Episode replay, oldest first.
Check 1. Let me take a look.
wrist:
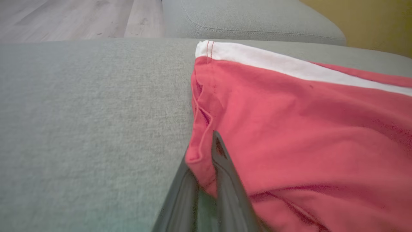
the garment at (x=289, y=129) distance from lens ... 12 cm
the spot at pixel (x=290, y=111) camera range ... 13 cm
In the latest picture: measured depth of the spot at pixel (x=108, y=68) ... 15 cm
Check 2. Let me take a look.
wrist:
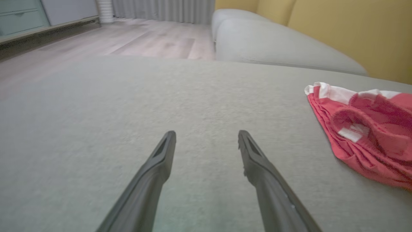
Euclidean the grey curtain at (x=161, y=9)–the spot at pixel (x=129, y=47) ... 206 cm
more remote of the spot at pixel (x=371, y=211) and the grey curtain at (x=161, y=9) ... the grey curtain at (x=161, y=9)
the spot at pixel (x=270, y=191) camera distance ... 7 cm
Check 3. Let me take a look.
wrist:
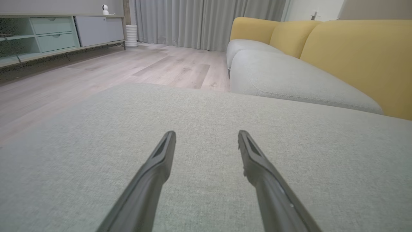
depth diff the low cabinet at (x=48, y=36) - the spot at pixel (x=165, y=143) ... 129 cm
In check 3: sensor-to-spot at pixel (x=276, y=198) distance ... 6 cm
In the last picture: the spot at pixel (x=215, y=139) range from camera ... 24 cm
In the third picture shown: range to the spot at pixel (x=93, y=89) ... 124 cm
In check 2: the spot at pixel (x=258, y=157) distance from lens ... 8 cm
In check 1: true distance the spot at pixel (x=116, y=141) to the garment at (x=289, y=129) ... 12 cm
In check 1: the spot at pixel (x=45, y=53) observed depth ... 16 cm
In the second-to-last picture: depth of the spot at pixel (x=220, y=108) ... 21 cm
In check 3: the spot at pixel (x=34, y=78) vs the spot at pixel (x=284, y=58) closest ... the spot at pixel (x=284, y=58)
